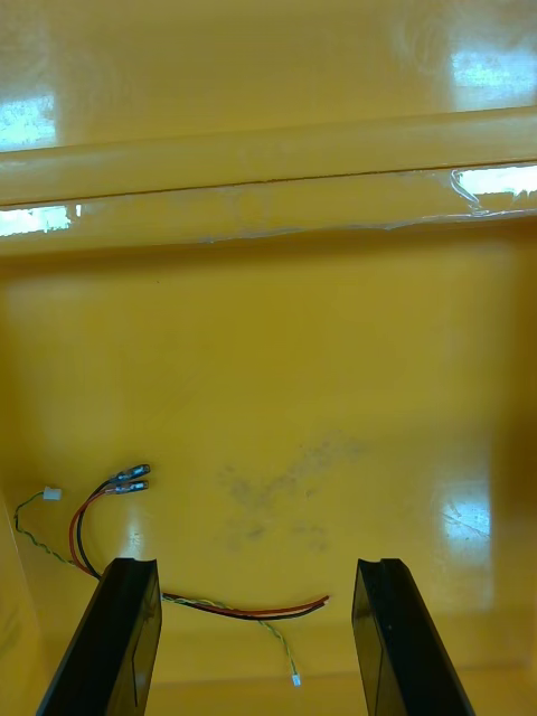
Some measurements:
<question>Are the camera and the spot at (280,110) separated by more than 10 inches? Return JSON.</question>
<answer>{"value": false}</answer>
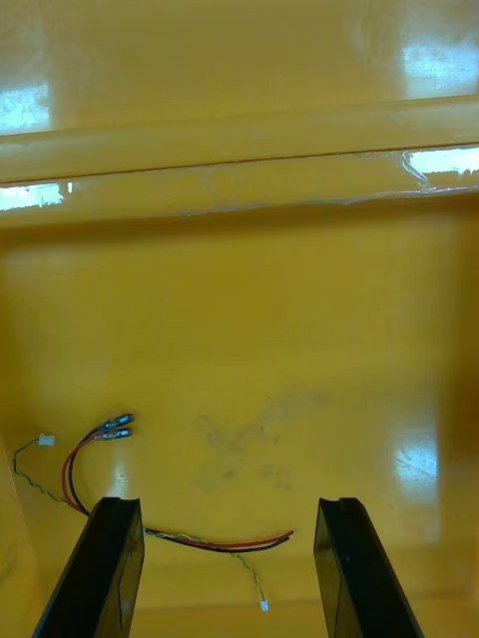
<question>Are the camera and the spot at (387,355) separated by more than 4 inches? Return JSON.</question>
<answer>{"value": true}</answer>
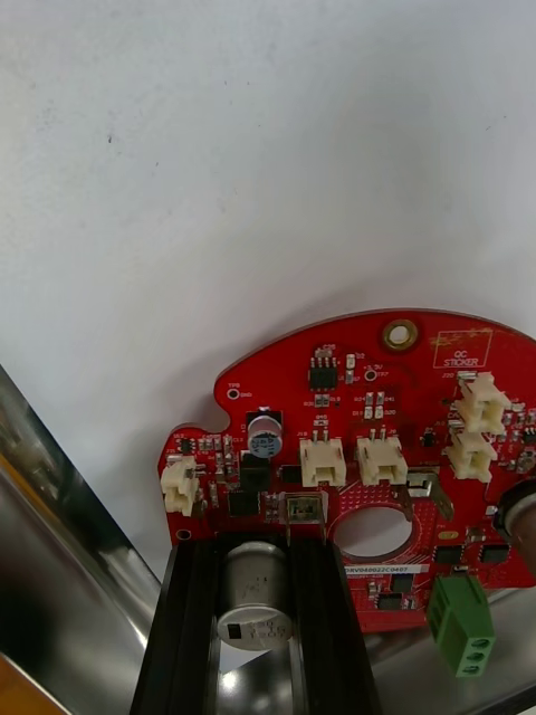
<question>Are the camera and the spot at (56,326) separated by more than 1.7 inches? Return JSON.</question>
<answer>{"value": true}</answer>
